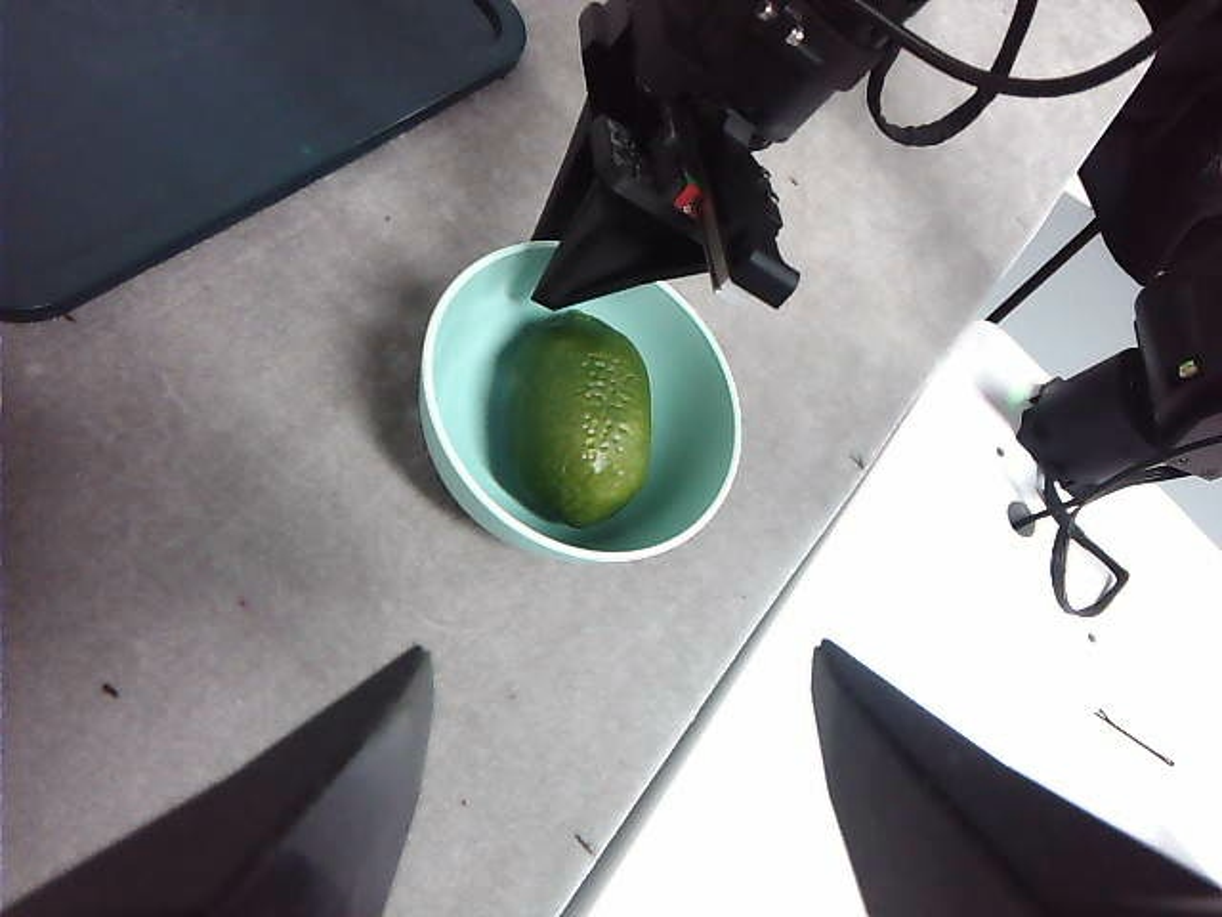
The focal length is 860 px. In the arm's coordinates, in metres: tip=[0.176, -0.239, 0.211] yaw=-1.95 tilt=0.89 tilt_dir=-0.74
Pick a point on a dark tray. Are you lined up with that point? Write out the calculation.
Dark tray: pixel (159, 119)
Going straight down, the gripper lands at: (391, 794)
Offset right in the image ≈ -0.114 m
Offset up in the image ≈ 0.228 m
Image right, in the arm's axes = (cos(yaw), sin(yaw)) = (cos(-1.95), sin(-1.95)) = (-0.370, -0.929)
Image up, in the arm's axes = (-sin(yaw), cos(yaw)) = (0.929, -0.370)
Move = offset right × image right + offset up × image up = -0.114 × (-0.370, -0.929) + 0.228 × (0.929, -0.370) = (0.254, 0.022) m
Target = tip + move = (0.176, -0.239) + (0.254, 0.022) = (0.430, -0.217) m
Distance to move = √(0.254² + 0.022²) = 0.255 m
Lined up (within 0.02 m)? 0.255 ≥ 0.02, so no
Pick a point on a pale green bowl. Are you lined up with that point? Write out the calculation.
Pale green bowl: pixel (485, 306)
Going straight down, the gripper lands at: (391, 794)
Offset right in the image ≈ 0.009 m
Offset up in the image ≈ 0.169 m
Image right, in the arm's axes = (cos(yaw), sin(yaw)) = (cos(-1.95), sin(-1.95)) = (-0.370, -0.929)
Image up, in the arm's axes = (-sin(yaw), cos(yaw)) = (0.929, -0.370)
Move = offset right × image right + offset up × image up = 0.009 × (-0.370, -0.929) + 0.169 × (0.929, -0.370) = (0.154, -0.071) m
Target = tip + move = (0.176, -0.239) + (0.154, -0.071) = (0.330, -0.310) m
Distance to move = √(0.154² + (-0.071)²) = 0.170 m
Lined up (within 0.02 m)? 0.170 ≥ 0.02, so no
